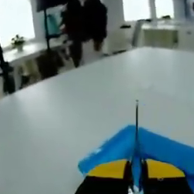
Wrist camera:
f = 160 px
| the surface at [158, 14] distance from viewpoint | 483.7 centimeters. |
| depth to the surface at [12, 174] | 28.0 centimeters. |
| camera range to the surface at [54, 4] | 159.9 centimeters. |
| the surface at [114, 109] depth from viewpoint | 44.2 centimeters. |
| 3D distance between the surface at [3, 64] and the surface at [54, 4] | 117.4 centimeters. |
